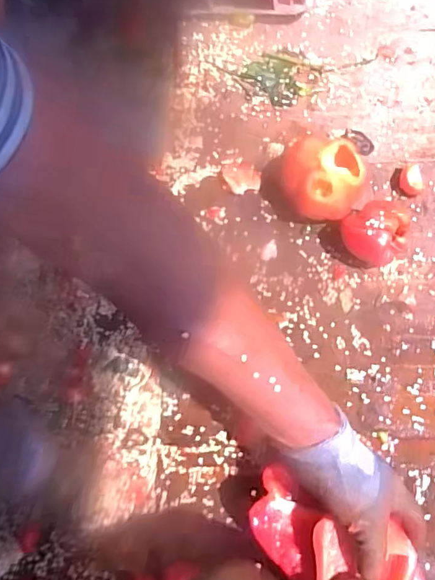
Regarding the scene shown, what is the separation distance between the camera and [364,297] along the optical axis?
0.516 meters

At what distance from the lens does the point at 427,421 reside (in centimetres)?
48.7

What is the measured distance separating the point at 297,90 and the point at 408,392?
37.8 centimetres

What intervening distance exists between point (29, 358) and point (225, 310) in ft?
1.137

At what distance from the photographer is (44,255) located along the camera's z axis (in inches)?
24.41

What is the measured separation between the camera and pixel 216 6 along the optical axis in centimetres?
59.3

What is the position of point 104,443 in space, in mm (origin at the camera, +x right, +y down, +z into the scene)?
(-104, 152, 573)

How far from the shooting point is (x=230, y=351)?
0.313 m

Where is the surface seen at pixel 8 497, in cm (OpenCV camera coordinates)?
(-19.3, 19.9, 58.1)

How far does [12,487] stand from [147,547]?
0.155m

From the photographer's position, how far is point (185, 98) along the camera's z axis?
614mm

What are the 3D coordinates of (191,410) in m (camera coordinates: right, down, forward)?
(-0.015, 0.117, 0.539)

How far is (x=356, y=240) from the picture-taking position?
484 millimetres

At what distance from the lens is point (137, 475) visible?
55.8cm

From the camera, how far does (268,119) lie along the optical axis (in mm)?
578

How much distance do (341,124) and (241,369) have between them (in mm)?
371

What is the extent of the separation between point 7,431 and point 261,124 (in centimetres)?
43.4
